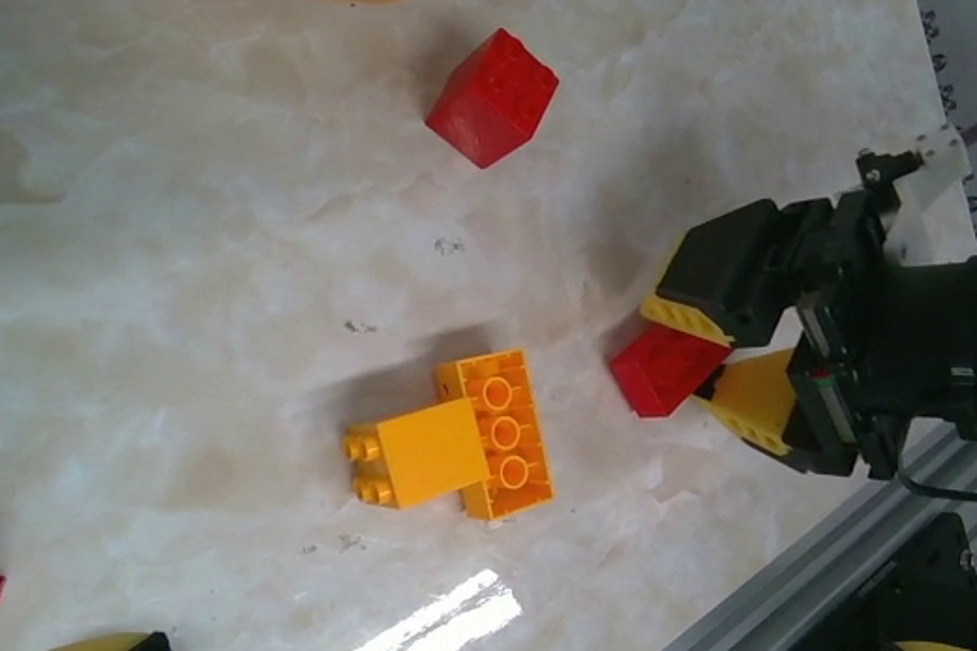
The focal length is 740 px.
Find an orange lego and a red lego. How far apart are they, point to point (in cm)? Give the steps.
Orange lego: at (486, 381), depth ≈ 28.8 cm
Red lego: at (490, 107), depth ≈ 27.9 cm
Difference in the image plane ≈ 10.4 cm
Depth difference = 28.8 - 27.9 = 0.9 cm
Distance = sqrt(difference in the image plane^2 + depth difference^2) = sqrt(10.4^2 + 0.9^2) = 10.4 cm
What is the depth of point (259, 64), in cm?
26.9
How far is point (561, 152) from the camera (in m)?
0.342
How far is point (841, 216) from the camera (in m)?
0.274
